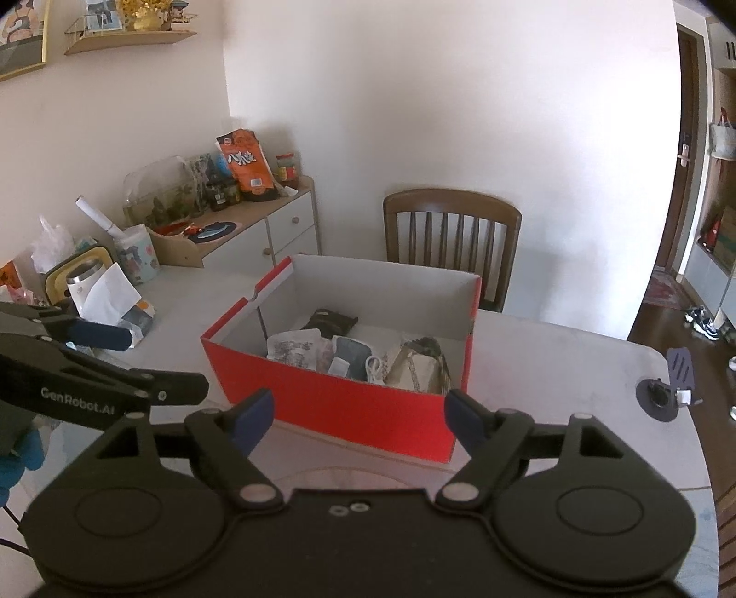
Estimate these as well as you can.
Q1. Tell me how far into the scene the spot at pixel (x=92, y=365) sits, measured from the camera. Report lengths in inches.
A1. approx. 4.6 inches

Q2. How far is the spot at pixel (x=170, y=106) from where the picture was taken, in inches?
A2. approx. 32.8 inches

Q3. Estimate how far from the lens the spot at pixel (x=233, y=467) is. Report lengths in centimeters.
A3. approx. 6.3 centimeters

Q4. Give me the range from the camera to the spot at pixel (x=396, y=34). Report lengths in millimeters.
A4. approx. 776 millimeters

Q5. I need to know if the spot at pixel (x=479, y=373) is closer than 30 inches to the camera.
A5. yes

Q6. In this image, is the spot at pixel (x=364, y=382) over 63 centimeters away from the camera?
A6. no

